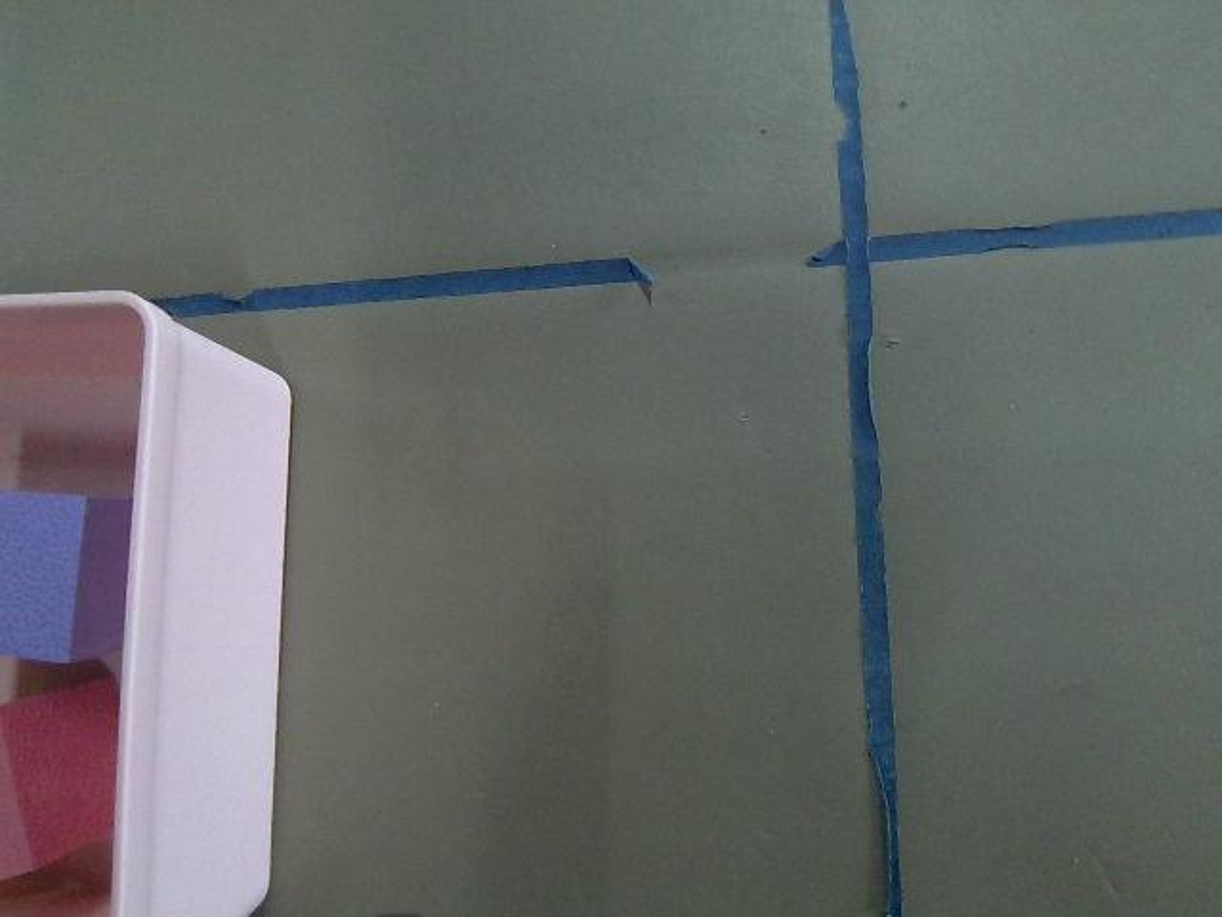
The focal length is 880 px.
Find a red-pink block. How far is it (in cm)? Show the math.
Pixel: (62, 734)
Endpoints: (59, 690), (59, 858)
Size in the image = 858 - 690 = 168 px
Actual size ~ 6.3 cm
Distance = focal length * actual size / size in the image = 880 * 6.3 / 168 = 33.0 cm
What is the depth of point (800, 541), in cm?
34.4
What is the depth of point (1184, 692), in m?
0.319
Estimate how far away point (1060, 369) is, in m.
0.333
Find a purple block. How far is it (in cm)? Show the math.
Pixel: (62, 539)
Endpoints: (56, 662), (66, 496)
Size in the image = sqrt((66 - 56)**2 + (662 - 496)**2) = 166 px
Actual size ~ 6.0 cm
Distance = focal length * actual size / size in the image = 880 * 6.0 / 166 = 31.8 cm
